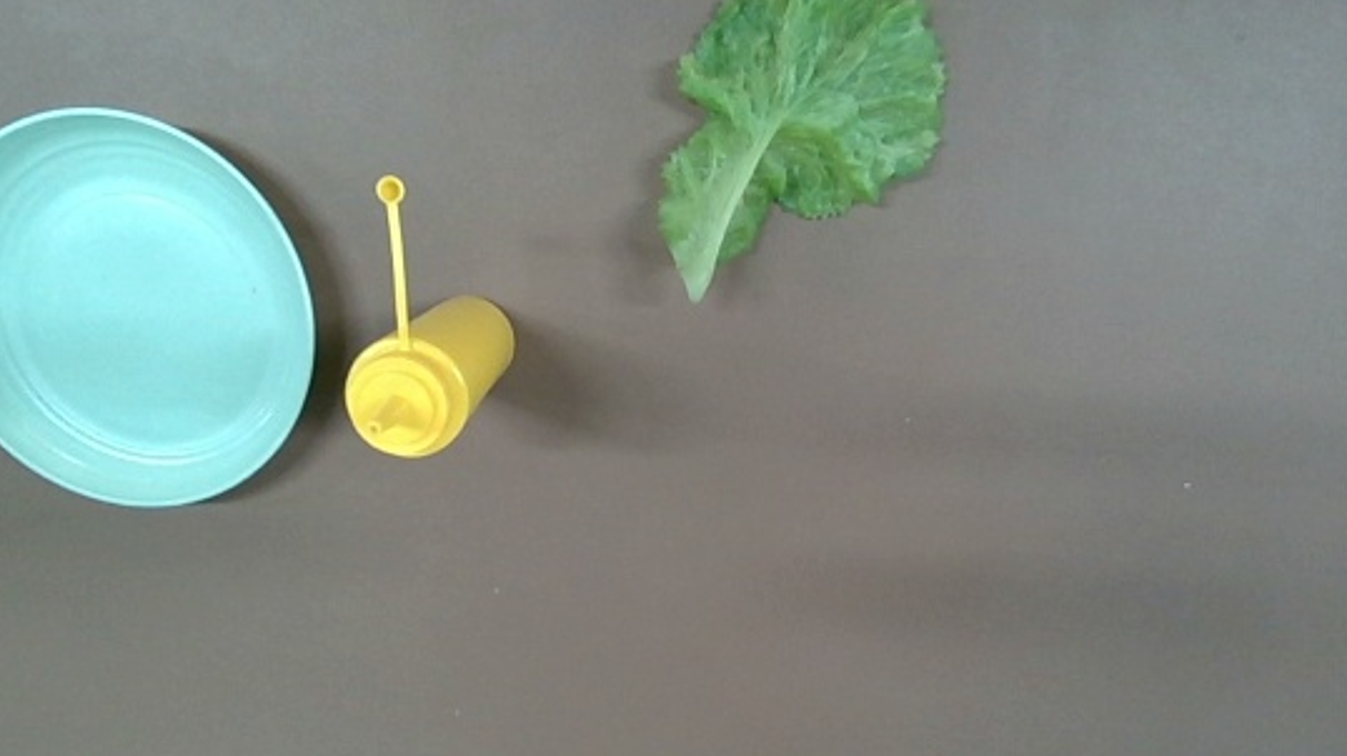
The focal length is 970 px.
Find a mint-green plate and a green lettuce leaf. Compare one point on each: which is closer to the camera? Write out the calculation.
Mint-green plate: pixel (118, 291), depth ~ 49.8 cm
Green lettuce leaf: pixel (812, 71), depth ~ 44.5 cm
Depths: 44.5 < 49.8
Closer: green lettuce leaf
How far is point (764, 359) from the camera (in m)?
0.503
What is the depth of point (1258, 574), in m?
0.528
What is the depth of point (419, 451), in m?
0.371
